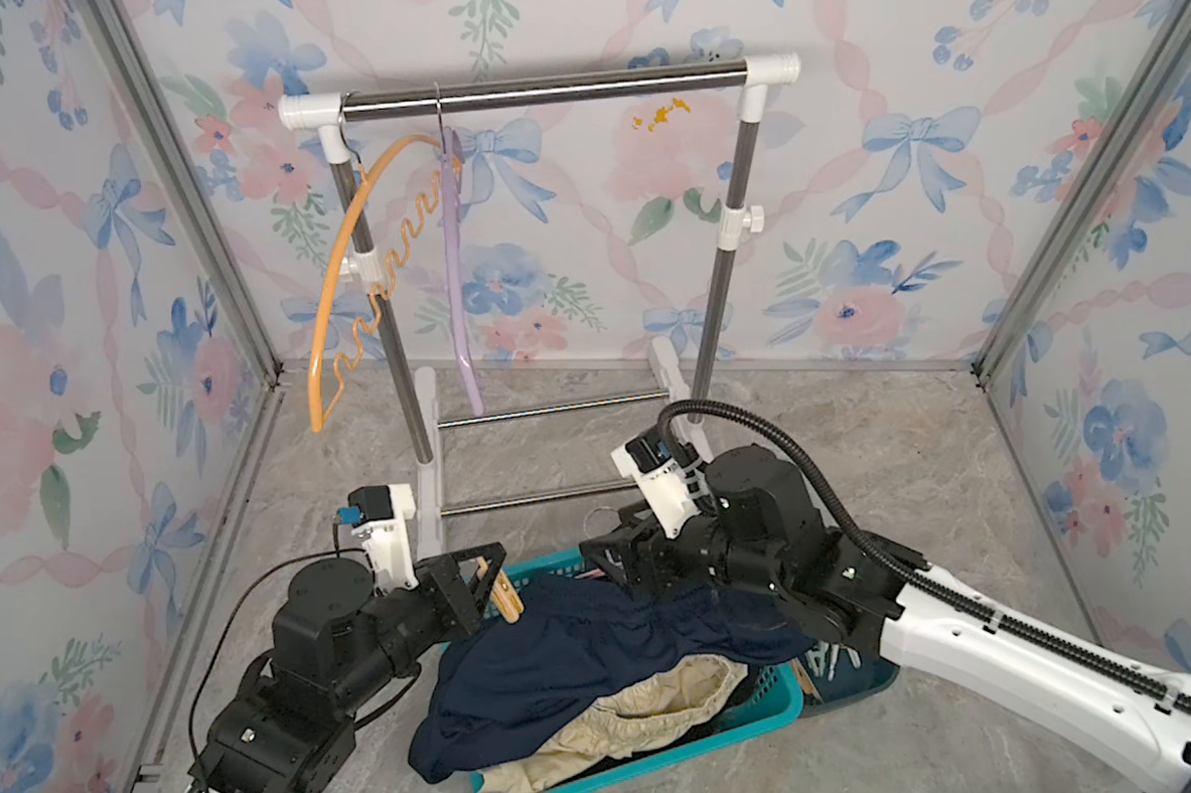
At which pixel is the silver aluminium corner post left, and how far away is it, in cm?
(191, 188), 98.9 cm
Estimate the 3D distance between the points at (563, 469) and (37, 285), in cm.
65.2
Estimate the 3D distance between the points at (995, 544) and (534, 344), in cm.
74.5
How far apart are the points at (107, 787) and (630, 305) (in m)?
0.930
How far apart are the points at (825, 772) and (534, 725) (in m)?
0.350
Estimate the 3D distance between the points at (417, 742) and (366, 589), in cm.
30.0
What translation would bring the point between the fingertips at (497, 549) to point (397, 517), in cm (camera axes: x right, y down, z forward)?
-7.6, -3.7, -7.3
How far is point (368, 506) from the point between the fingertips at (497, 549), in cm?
13.6
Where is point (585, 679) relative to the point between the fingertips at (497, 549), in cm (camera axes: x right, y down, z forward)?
8.2, 13.4, 3.9
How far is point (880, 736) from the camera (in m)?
0.868
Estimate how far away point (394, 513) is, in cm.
63.1
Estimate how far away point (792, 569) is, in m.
0.564
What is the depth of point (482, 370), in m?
1.232
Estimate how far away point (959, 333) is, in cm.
124.0
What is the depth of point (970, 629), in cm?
49.5
